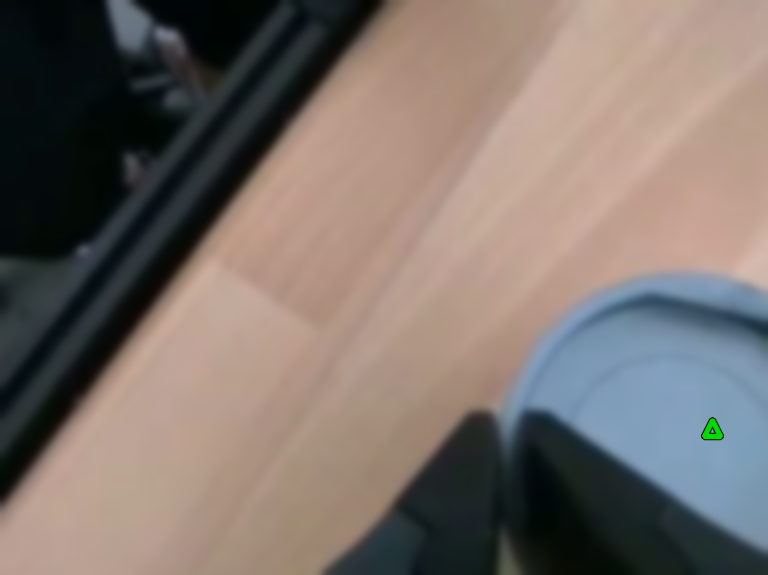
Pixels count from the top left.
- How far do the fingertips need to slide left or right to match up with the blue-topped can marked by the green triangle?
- right by 30 mm
